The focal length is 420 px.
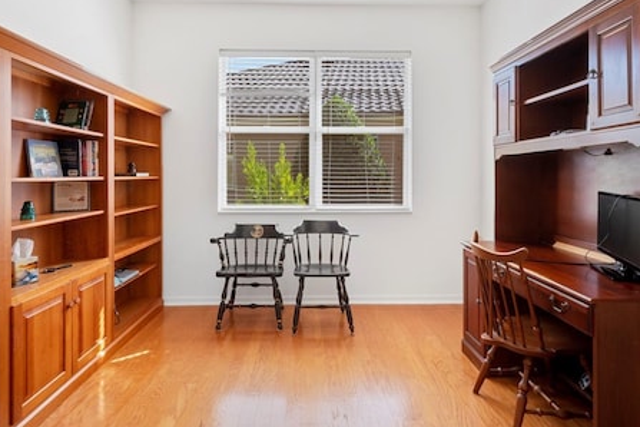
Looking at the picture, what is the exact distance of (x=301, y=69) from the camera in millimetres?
3920

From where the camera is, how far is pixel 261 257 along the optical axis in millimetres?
4009

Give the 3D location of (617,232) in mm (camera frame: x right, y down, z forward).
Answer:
(1488, 91, 2103)

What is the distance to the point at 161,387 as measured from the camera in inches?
100

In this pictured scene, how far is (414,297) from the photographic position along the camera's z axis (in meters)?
4.07

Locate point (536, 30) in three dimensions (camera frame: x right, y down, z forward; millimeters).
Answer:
(1592, -1348, 2991)

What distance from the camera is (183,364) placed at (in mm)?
2832

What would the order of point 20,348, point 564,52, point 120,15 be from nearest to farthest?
point 20,348 → point 564,52 → point 120,15

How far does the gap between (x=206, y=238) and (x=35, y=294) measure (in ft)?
6.31

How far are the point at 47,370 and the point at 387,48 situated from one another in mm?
3559

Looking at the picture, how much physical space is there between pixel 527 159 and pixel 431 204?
1255 mm

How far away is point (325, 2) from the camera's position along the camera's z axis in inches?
147

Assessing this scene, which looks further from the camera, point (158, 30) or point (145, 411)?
point (158, 30)

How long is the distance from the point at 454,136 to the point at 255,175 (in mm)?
1957

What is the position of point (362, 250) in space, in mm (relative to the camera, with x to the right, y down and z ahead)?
(412, 337, 4047)

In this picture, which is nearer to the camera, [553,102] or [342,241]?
[553,102]

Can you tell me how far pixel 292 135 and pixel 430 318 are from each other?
2.08m

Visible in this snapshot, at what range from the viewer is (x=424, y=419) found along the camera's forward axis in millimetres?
2235

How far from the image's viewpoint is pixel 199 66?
12.7 feet

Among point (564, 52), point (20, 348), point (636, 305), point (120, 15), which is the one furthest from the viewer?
point (120, 15)

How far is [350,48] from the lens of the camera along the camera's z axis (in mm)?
3877

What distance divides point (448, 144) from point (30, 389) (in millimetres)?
3605

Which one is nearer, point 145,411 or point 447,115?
point 145,411
